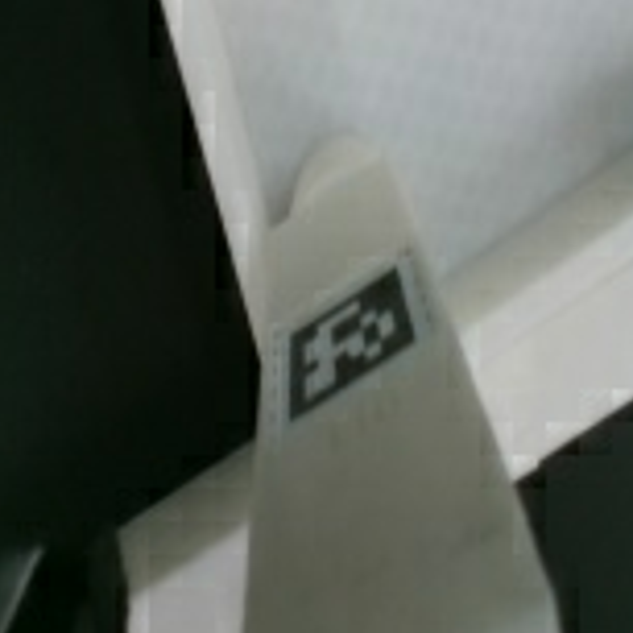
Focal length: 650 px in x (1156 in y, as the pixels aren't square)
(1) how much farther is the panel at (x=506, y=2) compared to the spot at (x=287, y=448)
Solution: 79mm
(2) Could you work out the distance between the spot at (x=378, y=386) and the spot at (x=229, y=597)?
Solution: 96mm
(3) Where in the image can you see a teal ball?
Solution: not in this picture
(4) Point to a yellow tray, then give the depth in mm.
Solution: not visible
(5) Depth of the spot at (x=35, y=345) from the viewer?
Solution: 196mm
